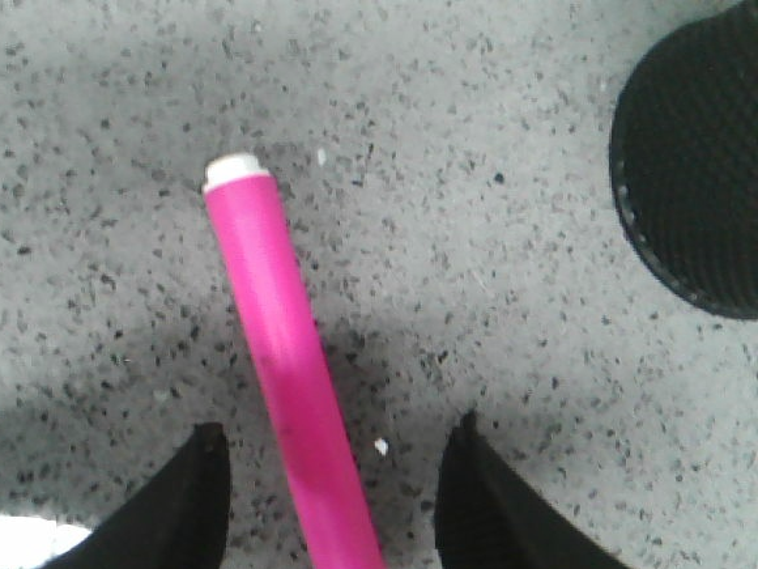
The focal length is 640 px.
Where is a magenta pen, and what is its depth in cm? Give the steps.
Pixel: (239, 190)
Opposite edges: (266, 405), (332, 386)
Size in pixels = √((332 - 266)² + (405 - 386)²) = 69 px
True size ≈ 1.5 cm
Depth = focal length × true size / size in pixels = 640 × 1.5 / 69 = 13.9 cm
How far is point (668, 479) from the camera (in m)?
0.170
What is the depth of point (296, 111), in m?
0.154
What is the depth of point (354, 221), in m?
0.156
